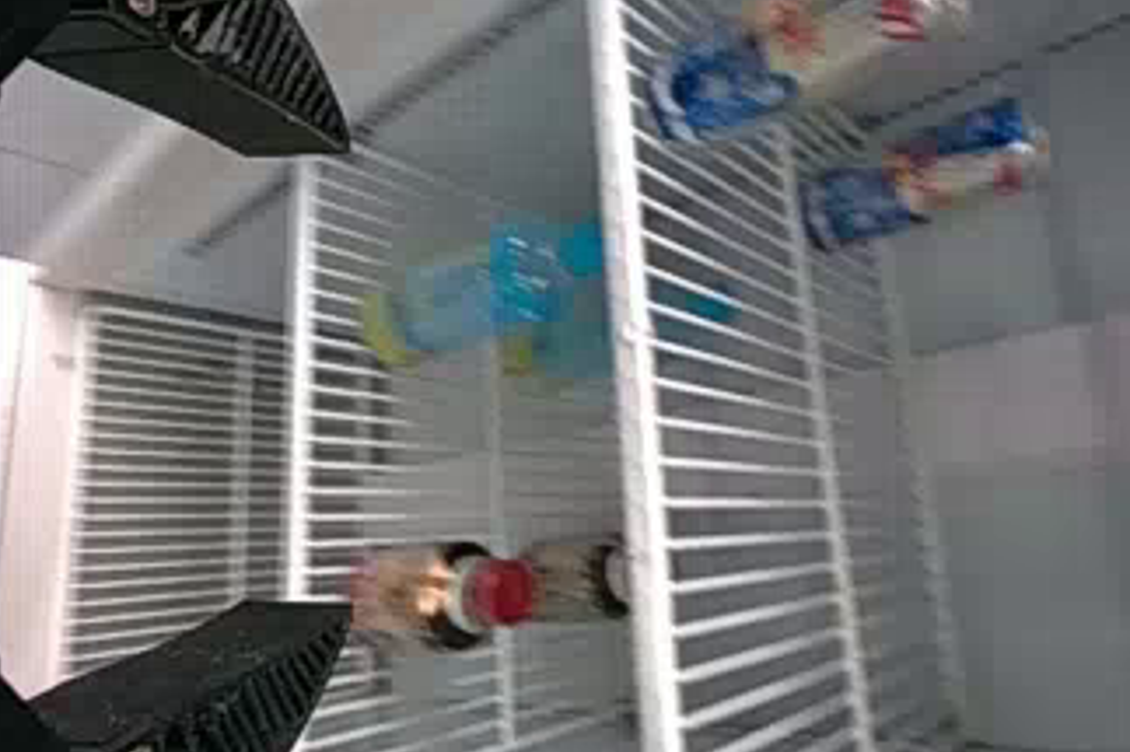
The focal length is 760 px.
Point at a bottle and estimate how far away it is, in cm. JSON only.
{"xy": [432, 596], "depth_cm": 43.6}
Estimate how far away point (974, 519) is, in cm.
54.4
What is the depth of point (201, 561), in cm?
86.1
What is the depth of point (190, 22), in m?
0.122
